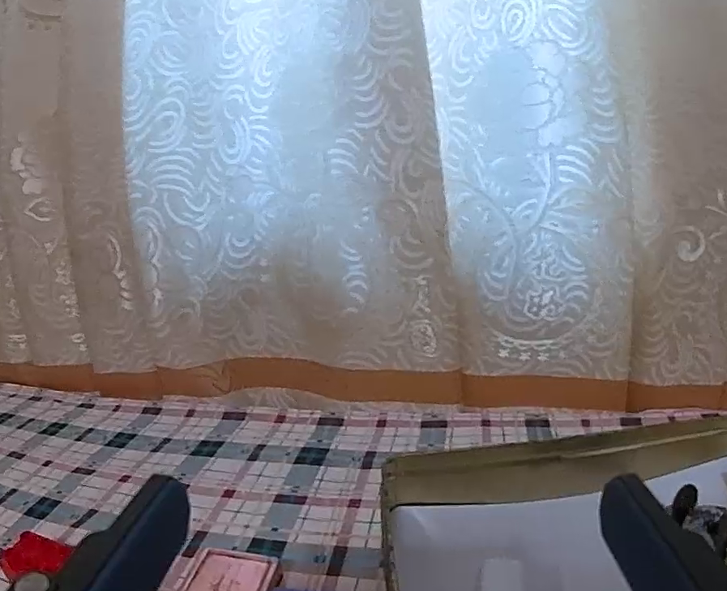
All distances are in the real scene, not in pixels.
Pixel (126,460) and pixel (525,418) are 32 centimeters apart.
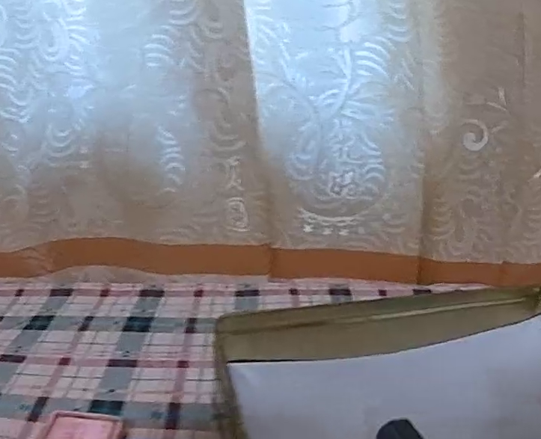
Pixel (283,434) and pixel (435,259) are 29 centimeters apart.
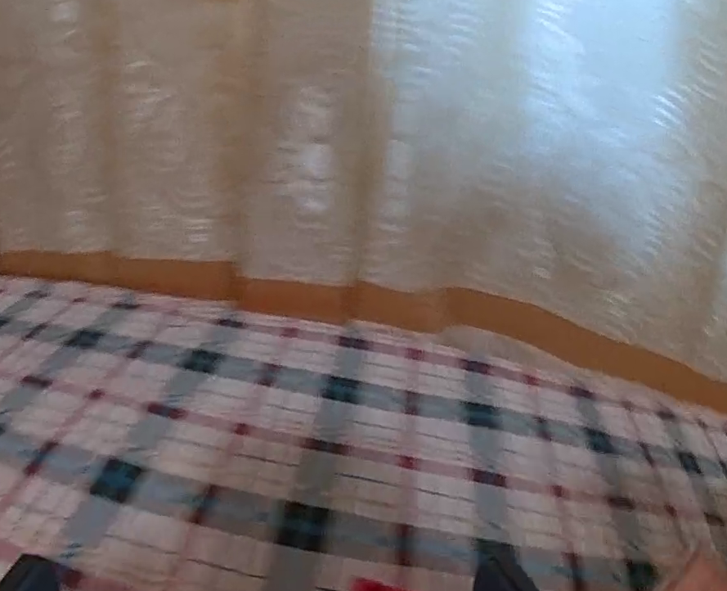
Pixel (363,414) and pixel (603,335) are 21 centimeters apart.
